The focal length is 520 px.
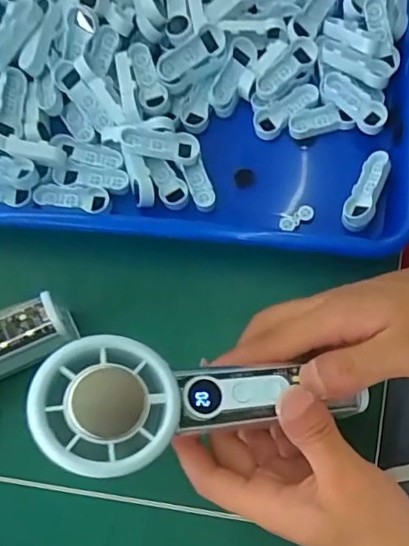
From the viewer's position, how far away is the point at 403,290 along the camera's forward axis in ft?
0.78

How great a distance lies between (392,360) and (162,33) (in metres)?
0.29

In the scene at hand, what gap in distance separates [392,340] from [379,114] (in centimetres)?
19.8

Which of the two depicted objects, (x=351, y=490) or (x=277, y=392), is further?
(x=277, y=392)

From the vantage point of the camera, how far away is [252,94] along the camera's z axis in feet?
1.25

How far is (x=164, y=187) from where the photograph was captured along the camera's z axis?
1.240 feet

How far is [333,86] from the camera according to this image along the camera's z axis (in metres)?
0.37

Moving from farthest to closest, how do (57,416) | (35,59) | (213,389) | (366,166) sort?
(35,59) > (366,166) > (213,389) > (57,416)

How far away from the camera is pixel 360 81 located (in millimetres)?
369

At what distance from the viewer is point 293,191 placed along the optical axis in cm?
36.9

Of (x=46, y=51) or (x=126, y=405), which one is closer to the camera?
(x=126, y=405)

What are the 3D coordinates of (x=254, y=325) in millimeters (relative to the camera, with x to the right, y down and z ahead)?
(27, 28, 271)

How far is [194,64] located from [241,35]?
4.1cm

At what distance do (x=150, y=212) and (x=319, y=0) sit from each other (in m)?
0.19

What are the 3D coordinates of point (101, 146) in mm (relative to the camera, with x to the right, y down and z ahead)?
(-66, -81, 389)

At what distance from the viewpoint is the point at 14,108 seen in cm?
39.4

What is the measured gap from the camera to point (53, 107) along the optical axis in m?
0.39

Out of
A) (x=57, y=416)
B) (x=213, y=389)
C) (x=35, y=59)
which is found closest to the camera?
(x=57, y=416)

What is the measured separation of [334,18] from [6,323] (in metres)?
0.30

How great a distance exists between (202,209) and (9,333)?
14.4 centimetres

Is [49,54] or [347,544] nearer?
[347,544]

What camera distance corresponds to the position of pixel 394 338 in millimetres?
223

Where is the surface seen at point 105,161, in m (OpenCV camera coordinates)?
(-0.063, -0.071, 0.386)
